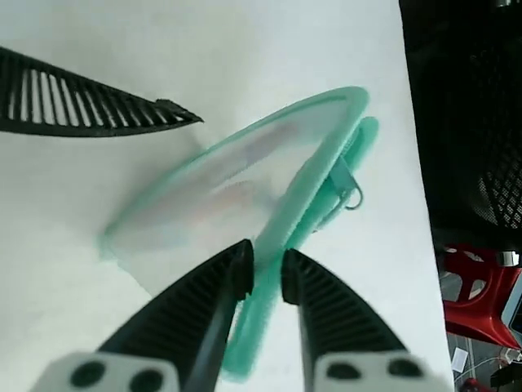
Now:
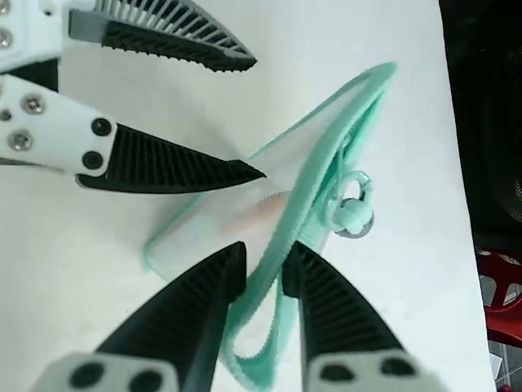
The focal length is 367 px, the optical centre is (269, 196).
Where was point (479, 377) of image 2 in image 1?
hidden
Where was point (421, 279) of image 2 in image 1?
[343, 271]
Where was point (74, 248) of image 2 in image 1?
[4, 255]
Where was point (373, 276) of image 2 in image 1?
hidden
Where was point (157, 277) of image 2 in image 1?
[91, 282]
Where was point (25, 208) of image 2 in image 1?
out of view
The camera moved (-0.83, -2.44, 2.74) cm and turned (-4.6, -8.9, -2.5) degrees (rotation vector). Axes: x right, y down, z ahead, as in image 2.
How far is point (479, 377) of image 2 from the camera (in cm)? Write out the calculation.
In image 1: hidden, so can't triangulate
Depth ~ 38.9 cm
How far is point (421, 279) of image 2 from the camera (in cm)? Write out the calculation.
In image 1: (343, 271)
Lens distortion: small
Corrected for the turn = (343, 271) rotated by (4.6, 8.9, 2.5) degrees = (400, 248)
Parallax in y = 248 - 279 = -31 px
Pixels from centre = 248 - 196 = 52 px
Depth = (focal length * move down - pixels from centre * move ahead) / parallax = (367 * (-2.44) - 52 * 2.74) / (-31) = (-895.48 - 142.48) / (-31) = -1037.96 / (-31) = 33.5 cm
